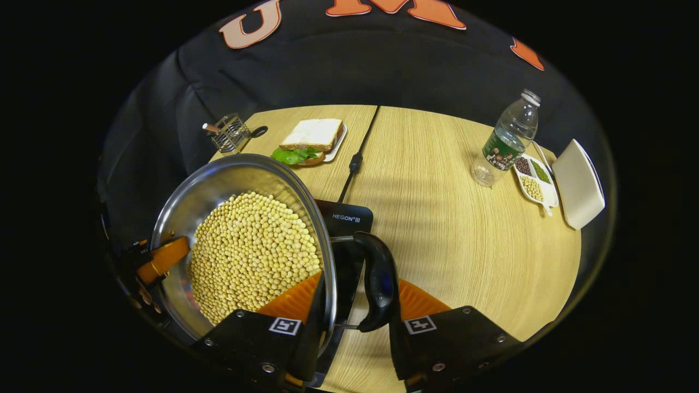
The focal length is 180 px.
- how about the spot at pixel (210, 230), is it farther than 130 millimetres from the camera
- yes
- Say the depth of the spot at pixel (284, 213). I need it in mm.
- I'd say 201 millimetres.
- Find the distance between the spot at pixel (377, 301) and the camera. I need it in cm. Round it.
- I'd estimate 11 centimetres.
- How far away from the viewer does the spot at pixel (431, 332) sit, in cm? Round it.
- Close to 6 centimetres.
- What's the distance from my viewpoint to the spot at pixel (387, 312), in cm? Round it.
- Around 10 centimetres.
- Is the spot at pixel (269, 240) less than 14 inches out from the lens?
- yes
